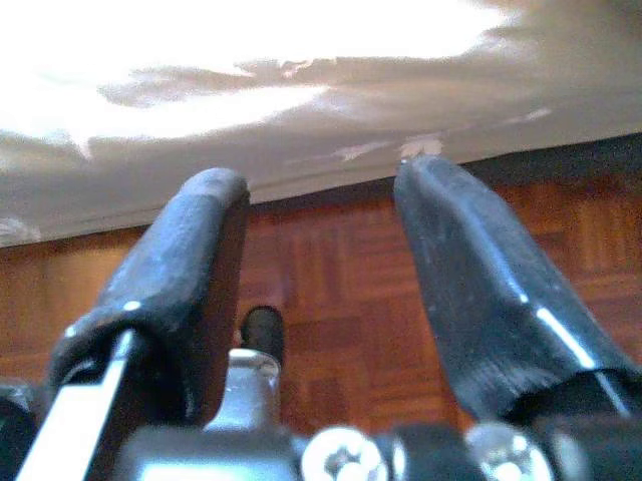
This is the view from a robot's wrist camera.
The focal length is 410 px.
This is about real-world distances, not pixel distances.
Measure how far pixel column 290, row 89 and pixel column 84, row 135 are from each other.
roughly 14.9 cm
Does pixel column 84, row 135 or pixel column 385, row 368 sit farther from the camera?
pixel column 385, row 368
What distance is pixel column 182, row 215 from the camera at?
roughly 6.7 cm
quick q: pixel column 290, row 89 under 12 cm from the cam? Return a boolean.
false
